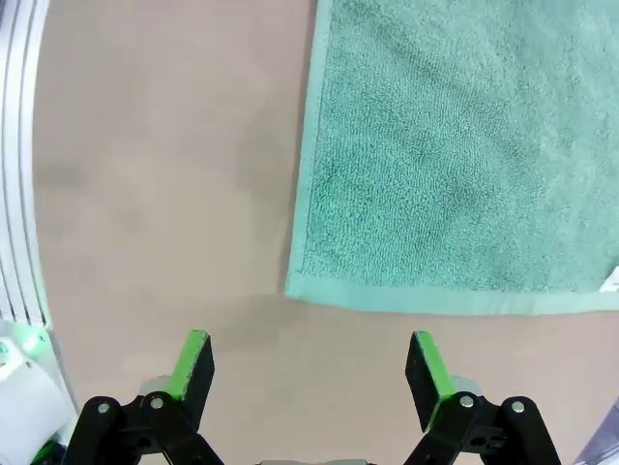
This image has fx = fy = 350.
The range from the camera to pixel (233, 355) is 0.21 m.
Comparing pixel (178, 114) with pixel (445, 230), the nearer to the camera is pixel (178, 114).
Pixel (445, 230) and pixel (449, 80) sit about 0.08 m from each other.
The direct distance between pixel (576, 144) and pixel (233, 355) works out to 0.27 m.
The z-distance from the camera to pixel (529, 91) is 0.17 m.
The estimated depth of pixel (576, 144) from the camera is 0.18 m.
